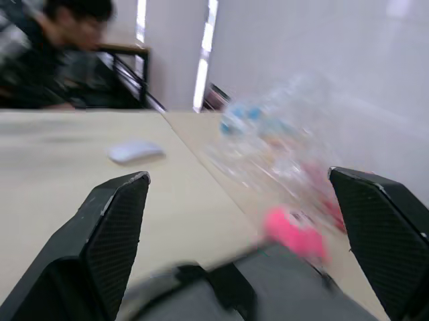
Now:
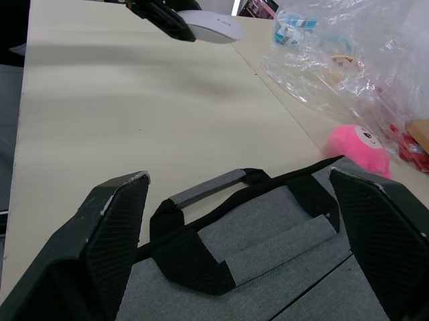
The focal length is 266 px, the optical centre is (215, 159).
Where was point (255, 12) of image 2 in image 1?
[212, 104]
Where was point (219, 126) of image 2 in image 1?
[157, 218]
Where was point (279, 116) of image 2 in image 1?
[220, 201]
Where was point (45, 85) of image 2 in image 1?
out of view
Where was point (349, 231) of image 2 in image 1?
on the gripper
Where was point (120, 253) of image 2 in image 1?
on the gripper
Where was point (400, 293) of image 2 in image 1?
on the gripper
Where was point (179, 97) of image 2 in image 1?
hidden
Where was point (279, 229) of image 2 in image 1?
out of view
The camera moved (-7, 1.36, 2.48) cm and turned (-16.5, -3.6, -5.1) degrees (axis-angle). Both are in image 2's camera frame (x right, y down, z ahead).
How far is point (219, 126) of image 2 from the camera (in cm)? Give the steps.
Same point in image 1: (157, 218)
Lens distortion: small
Without the rotation = (157, 218) rotated by (16.5, 3.6, 5.1) degrees = (174, 136)
Parallax in x = 174 - 219 = -45 px
Pixels from centre = 174 - 215 = -41 px
Depth = (focal length * move right - pixels from centre * move ahead) / parallax = (266 * (-7) - (-41) * 2.48) / (-45) = (-1862 - (-101.68)) / (-45) = -1760.32 / (-45) = 39.1 cm
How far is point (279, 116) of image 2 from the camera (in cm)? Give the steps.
Same point in image 1: (220, 201)
Lens distortion: small
Without the rotation = (220, 201) rotated by (16.5, 3.6, 5.1) degrees = (236, 125)
Parallax in x = 236 - 279 = -43 px
Pixels from centre = 236 - 215 = 21 px
Depth = (focal length * move right - pixels from centre * move ahead) / parallax = (266 * (-7) - 21 * 2.48) / (-43) = (-1862 - 52.08) / (-43) = -1914.08 / (-43) = 44.5 cm
